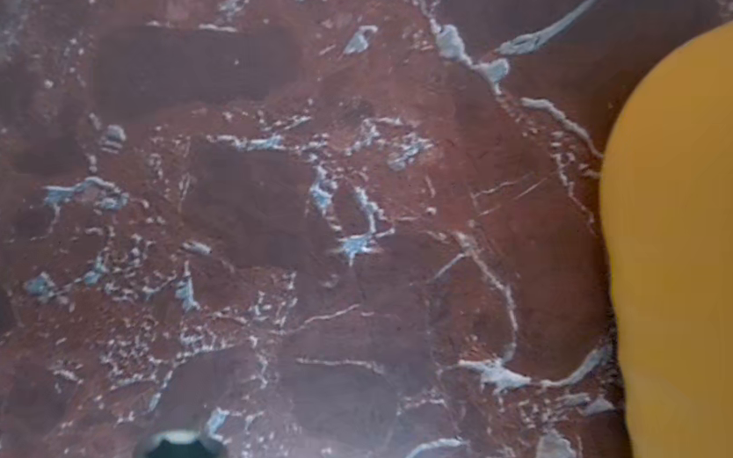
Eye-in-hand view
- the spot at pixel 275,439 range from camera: 156 mm
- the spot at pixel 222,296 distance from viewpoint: 149 mm
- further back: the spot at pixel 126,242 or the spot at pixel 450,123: The spot at pixel 450,123
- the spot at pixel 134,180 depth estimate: 139 mm
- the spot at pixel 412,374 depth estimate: 168 mm
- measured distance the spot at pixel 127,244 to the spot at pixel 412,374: 81 mm
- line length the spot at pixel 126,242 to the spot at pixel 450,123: 90 mm
